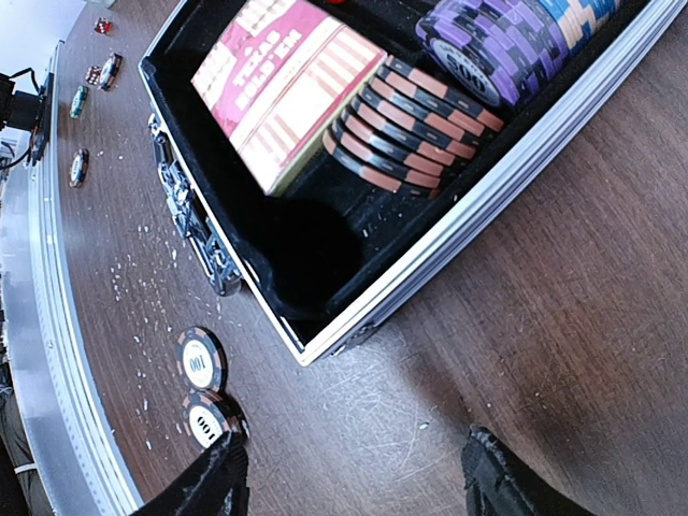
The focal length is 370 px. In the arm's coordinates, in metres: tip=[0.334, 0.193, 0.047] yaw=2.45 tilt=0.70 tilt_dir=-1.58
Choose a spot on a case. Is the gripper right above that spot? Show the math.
Case: pixel (330, 255)
Going straight down, the gripper lands at: (402, 413)
Error right in the image ≈ -0.021 m
Error up in the image ≈ 0.058 m
Image right, in the arm's axes = (cos(yaw), sin(yaw)) = (cos(2.45), sin(2.45)) = (-0.770, 0.638)
Image up, in the arm's axes = (-sin(yaw), cos(yaw)) = (-0.638, -0.770)
Move = error right × image right + error up × image up = -0.021 × (-0.770, 0.638) + 0.058 × (-0.638, -0.770) = (-0.021, -0.058) m
Target = tip + move = (0.334, 0.193) + (-0.021, -0.058) = (0.313, 0.135) m
Length of the move = √((-0.021)² + (-0.058)²) = 0.062 m
Lined up (within 0.02 m)? 0.062 ≥ 0.02, so no
